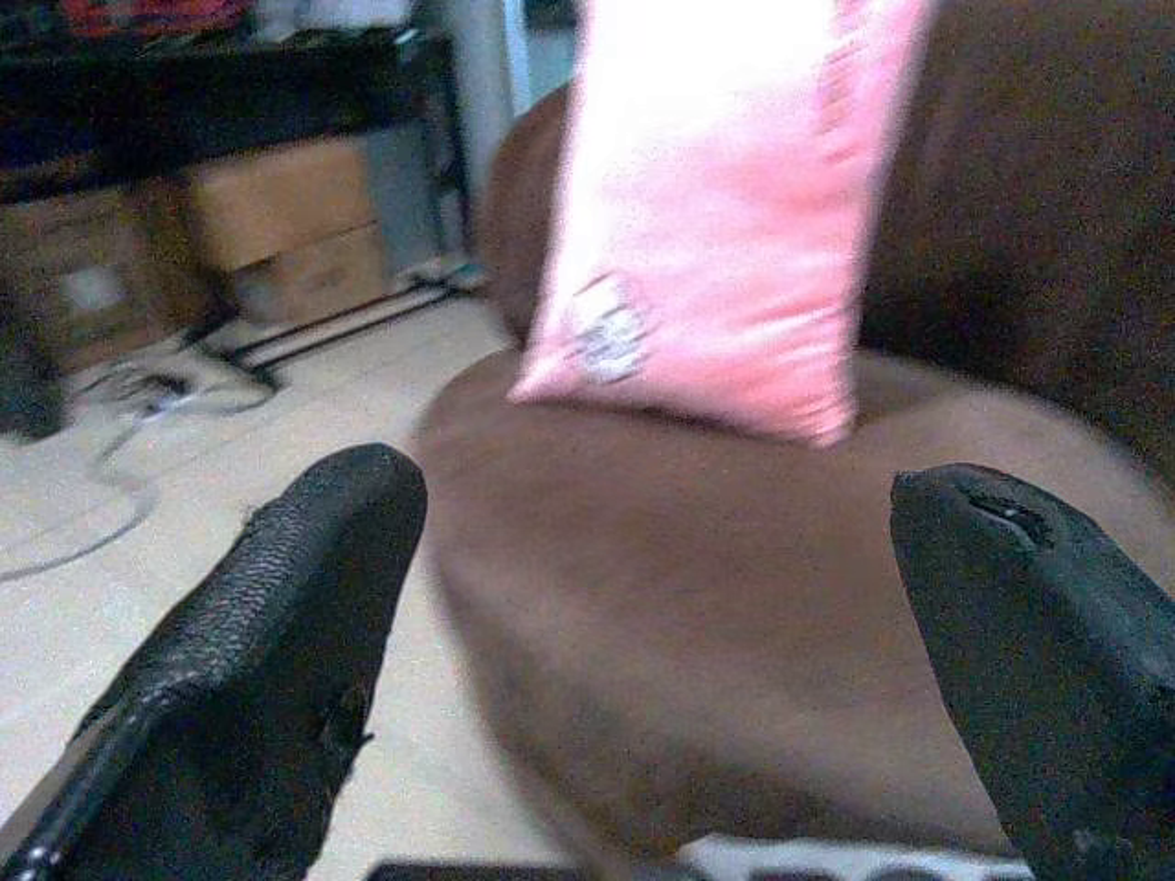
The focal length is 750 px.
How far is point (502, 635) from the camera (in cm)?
54.0
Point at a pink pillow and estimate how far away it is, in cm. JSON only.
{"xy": [726, 204], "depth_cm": 55.2}
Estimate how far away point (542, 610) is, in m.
0.503
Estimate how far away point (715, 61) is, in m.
0.545
